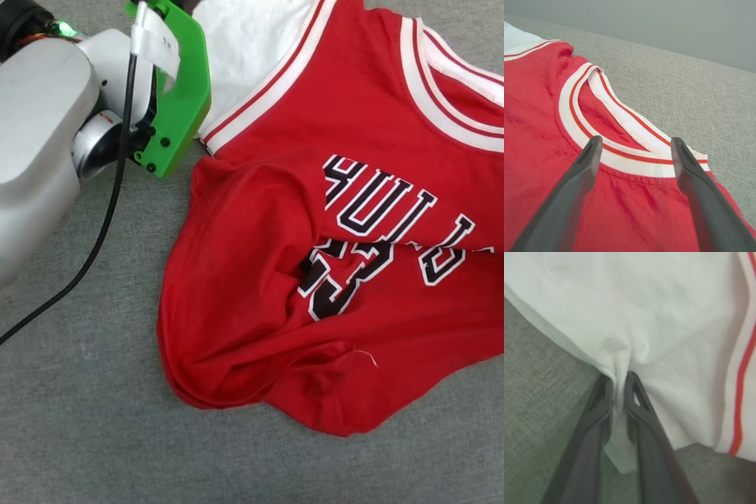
Measured point to point, the surface at (x=552, y=389) and the surface at (x=521, y=486) are 0.039 meters apart.
Measured point to point, the surface at (x=547, y=428) and the surface at (x=549, y=423) are 0.002 meters apart.
Measured point to point, the surface at (x=560, y=379) and the surface at (x=512, y=418) are 0.023 meters apart.
The image puts the surface at (x=560, y=379) at a depth of 0.080 meters.
The camera sees the surface at (x=552, y=389) at a depth of 0.080 meters.
The image puts the surface at (x=512, y=417) at a depth of 0.078 meters.
In this image, the depth of the surface at (x=512, y=418) is roughly 0.078 meters.
Looking through the camera, the surface at (x=549, y=423) is about 0.080 meters away.
